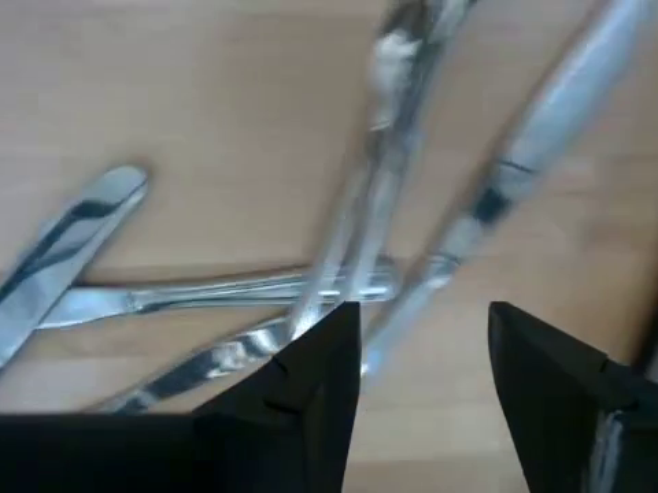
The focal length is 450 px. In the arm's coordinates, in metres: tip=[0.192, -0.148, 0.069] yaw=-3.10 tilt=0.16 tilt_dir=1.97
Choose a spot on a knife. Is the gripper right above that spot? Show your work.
Knife: pixel (22, 300)
Where the gripper would land: (402, 191)
Gap right in the image: about -0.157 m
Gap up in the image: about -0.040 m
Image right, in the arm's axes = (cos(yaw), sin(yaw)) = (cos(-3.10), sin(-3.10)) = (-0.999, -0.042)
Image up, in the arm's axes = (-sin(yaw), cos(yaw)) = (0.042, -0.999)
Move = gap right * image right + gap up * image up = -0.157 * (-0.999, -0.042) + (-0.040) * (0.042, -0.999) = (0.155, 0.047) m
Goal = tip + move = (0.192, -0.148) + (0.155, 0.047) = (0.347, -0.101) m
Length of the move = sqrt(0.155^2 + 0.047^2) = 0.162 m
Lined up (within 0.02 m)? 0.162 >= 0.02, so no
